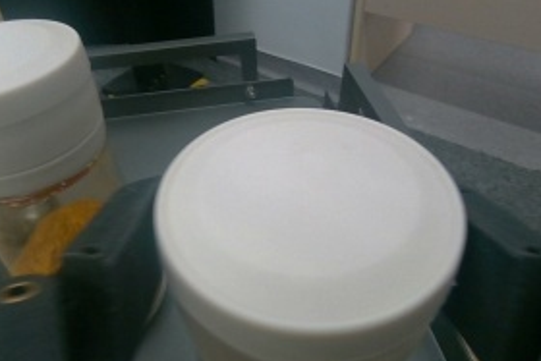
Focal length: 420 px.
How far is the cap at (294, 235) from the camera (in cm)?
7.8
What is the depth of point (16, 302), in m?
0.07
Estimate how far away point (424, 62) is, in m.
1.91
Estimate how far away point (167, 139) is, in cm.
35.0
